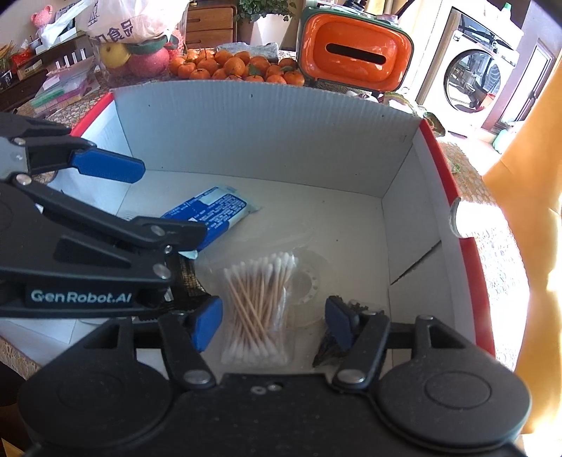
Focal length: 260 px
Q: Find the real distance, not the image one, between the spot at x=123, y=282 and the spot at x=237, y=283. [mm] No need to be exact.
A: around 108 mm
Q: Which is at less depth: the spot at x=251, y=26 or the spot at x=317, y=281?
A: the spot at x=317, y=281
Q: Estimate depth: the spot at x=191, y=230. [mm] No need to be exact.
A: around 137 mm
Q: Quick one: depth of the spot at x=237, y=283, in mm? No need to be exact.
A: around 182 mm
